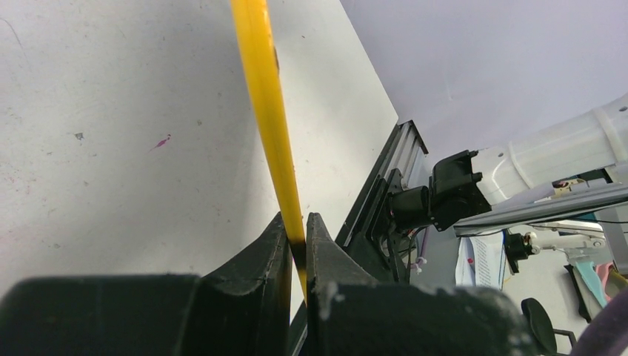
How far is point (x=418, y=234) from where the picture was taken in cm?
58.7

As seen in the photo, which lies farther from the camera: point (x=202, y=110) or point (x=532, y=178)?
point (x=532, y=178)

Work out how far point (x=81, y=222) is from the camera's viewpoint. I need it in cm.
18.9

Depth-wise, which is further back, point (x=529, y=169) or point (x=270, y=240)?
point (x=529, y=169)

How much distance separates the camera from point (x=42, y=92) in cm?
19.2

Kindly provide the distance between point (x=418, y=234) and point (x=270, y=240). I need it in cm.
53.1

